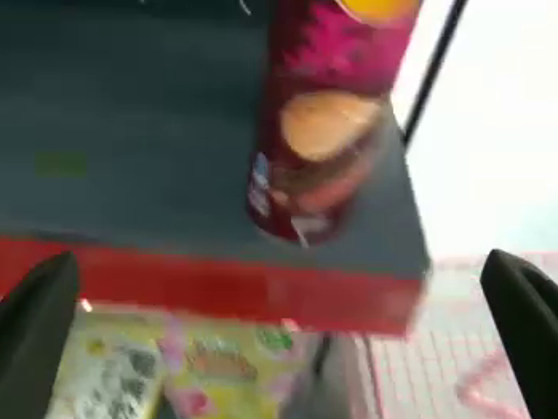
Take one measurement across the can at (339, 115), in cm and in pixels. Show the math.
Real size ≈ 6.0 cm
Opposite edges: (262, 96), (382, 127)
Size in pixels = sqrt((382 - 262)^2 + (127 - 96)^2) = 124 px
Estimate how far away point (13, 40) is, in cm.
44.6
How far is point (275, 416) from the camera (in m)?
0.640
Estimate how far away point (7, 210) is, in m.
0.316
